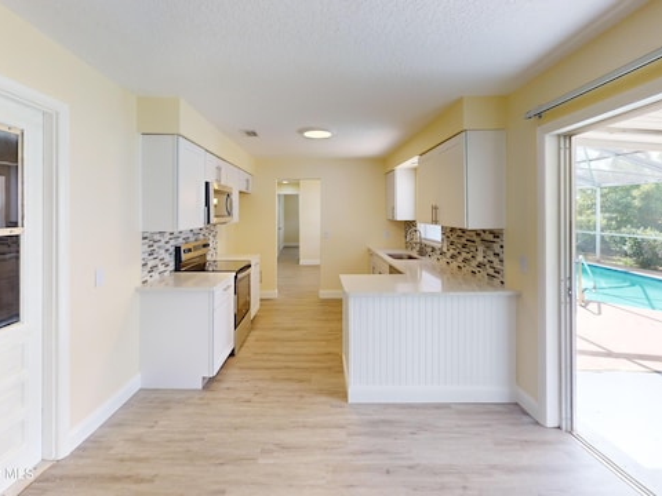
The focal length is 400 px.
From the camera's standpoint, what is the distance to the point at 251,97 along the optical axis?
329cm

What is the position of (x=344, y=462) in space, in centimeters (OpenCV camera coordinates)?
(7, 125, 237)

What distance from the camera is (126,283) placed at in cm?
315

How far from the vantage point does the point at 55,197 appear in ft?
7.46

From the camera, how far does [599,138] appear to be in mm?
3270

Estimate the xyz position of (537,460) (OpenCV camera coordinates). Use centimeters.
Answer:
(120, 125, 242)

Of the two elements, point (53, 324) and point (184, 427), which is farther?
point (184, 427)

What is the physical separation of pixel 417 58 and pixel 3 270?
262 cm

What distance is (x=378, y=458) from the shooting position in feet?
7.93

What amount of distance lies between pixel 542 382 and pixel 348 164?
484 cm

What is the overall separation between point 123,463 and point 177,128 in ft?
8.03

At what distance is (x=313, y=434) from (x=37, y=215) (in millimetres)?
2133

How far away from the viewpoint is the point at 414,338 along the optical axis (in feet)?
10.5

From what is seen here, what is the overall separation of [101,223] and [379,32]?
2.19 meters

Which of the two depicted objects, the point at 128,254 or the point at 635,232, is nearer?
the point at 128,254

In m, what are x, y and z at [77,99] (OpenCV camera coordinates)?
(-1.59, -0.93, 2.49)

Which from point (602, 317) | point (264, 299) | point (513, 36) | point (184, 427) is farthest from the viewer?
point (264, 299)

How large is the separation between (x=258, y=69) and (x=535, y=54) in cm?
173

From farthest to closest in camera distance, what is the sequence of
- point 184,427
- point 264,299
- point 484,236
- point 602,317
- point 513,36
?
point 264,299 > point 602,317 > point 484,236 > point 184,427 > point 513,36

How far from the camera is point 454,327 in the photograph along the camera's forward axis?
320cm

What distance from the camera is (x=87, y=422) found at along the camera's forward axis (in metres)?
2.59

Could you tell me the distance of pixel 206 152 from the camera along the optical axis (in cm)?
409
